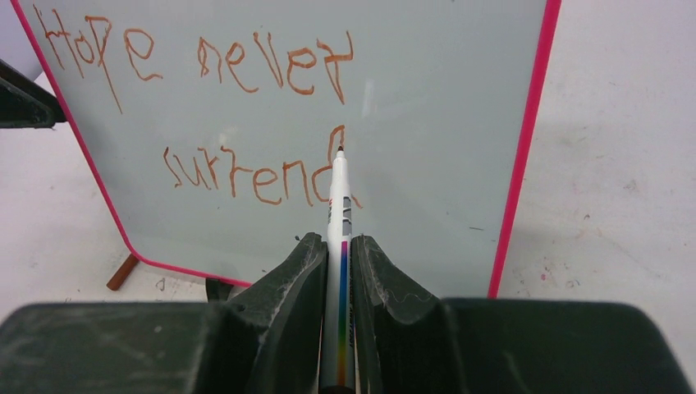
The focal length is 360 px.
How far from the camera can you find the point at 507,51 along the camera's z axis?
176 mm

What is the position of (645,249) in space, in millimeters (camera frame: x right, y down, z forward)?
(253, 45, 295)

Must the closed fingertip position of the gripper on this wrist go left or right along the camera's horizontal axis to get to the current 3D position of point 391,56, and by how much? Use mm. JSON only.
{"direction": "right", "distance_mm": 29}

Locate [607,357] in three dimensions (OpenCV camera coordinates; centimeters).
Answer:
(2.2, 1.3, 2.9)

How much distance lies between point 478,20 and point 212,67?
16.3 centimetres

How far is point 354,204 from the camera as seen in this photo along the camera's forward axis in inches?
9.94

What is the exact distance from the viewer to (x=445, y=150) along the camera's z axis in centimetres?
21.2

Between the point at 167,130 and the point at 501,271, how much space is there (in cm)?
26.4

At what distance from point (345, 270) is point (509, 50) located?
0.455ft

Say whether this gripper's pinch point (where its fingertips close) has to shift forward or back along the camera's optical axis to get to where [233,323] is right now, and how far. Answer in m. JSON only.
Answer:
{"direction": "back", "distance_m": 0.114}

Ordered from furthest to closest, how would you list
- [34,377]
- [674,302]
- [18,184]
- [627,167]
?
[18,184] → [627,167] → [674,302] → [34,377]

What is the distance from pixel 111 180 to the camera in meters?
0.320

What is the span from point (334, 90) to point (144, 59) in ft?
0.459

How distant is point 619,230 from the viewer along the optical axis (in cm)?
30.8

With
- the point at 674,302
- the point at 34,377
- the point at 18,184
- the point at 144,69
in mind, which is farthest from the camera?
the point at 18,184

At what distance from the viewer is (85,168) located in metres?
0.490

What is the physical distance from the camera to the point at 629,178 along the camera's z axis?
13.05 inches

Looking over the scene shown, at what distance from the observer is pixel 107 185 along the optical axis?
1.063ft

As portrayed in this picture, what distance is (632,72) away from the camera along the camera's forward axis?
39.7 cm

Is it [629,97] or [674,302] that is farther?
[629,97]

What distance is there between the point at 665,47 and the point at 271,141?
47.2 centimetres

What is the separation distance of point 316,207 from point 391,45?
0.406 ft

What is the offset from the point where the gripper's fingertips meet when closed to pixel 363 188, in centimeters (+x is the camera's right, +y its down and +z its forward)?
(1.5, -2.4, 9.4)

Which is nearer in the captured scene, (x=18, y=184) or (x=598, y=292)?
(x=598, y=292)

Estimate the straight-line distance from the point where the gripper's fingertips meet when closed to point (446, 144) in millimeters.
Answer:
100

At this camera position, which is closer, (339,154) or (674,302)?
(339,154)

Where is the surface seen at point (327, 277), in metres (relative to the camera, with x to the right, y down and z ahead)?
(-0.006, 0.026, 0.117)
